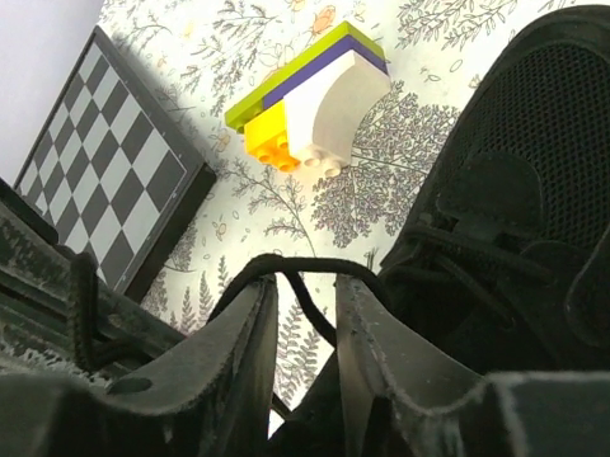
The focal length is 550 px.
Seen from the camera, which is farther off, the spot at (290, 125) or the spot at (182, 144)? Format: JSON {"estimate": "spot at (182, 144)"}
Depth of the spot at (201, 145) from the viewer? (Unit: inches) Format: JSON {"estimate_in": 15.8}
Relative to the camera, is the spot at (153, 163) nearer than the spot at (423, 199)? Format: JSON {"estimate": false}
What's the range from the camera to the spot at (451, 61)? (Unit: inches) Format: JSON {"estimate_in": 10.4}
